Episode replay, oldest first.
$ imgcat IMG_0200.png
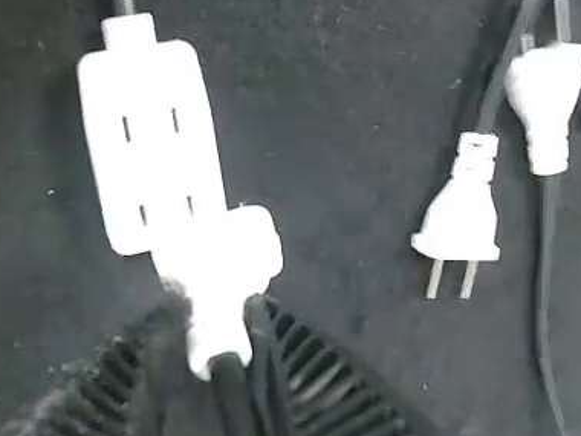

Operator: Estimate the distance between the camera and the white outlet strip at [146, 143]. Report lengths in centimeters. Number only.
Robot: 16.2
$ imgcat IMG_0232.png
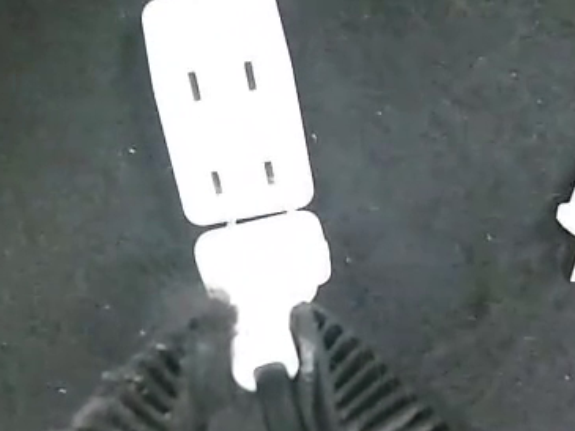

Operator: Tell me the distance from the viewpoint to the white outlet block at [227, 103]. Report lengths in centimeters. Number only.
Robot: 14.9
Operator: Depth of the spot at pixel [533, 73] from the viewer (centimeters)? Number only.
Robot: 16.9
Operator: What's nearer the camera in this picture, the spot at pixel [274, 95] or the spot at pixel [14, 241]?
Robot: spot at pixel [274, 95]
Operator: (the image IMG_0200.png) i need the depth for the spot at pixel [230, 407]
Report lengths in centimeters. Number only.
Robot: 11.5
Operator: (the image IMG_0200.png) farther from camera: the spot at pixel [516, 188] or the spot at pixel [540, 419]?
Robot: spot at pixel [540, 419]
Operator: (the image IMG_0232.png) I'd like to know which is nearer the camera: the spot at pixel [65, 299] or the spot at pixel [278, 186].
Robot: spot at pixel [278, 186]
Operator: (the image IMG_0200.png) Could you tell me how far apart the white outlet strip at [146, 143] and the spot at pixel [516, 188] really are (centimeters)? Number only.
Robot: 12.5
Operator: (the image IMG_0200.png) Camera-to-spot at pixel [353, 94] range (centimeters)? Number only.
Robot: 19.7
